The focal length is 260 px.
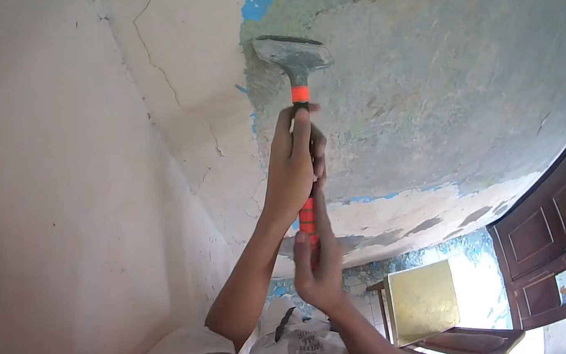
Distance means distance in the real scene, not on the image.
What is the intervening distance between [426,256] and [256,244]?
1.72 m

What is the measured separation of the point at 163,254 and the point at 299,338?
1.037 ft

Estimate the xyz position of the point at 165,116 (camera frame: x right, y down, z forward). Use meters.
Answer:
(-0.194, -0.099, 0.379)

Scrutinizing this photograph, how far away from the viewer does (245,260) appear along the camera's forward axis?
316 millimetres

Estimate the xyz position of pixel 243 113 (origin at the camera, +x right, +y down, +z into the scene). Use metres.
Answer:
(-0.063, -0.103, 0.402)

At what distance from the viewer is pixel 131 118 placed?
12.61 inches

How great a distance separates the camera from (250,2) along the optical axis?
0.25m

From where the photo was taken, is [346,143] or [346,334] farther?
[346,143]

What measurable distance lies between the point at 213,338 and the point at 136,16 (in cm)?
44.5

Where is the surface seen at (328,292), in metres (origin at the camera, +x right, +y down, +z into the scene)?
(0.061, 0.152, 0.307)

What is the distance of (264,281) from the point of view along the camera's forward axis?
1.081ft

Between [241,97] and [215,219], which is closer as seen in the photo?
[241,97]

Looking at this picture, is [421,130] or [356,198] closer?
[421,130]

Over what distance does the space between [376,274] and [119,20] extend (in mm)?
1749

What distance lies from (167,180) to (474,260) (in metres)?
2.12

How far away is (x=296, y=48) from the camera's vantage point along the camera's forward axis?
0.29 meters

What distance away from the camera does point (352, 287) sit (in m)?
1.47

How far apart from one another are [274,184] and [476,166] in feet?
2.54

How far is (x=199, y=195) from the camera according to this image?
60.1cm

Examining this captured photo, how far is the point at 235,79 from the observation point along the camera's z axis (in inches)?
13.53

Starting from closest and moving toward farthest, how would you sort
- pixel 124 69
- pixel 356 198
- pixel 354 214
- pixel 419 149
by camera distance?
1. pixel 124 69
2. pixel 419 149
3. pixel 356 198
4. pixel 354 214

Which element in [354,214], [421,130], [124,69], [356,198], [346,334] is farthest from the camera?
[354,214]

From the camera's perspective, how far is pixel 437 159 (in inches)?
23.76
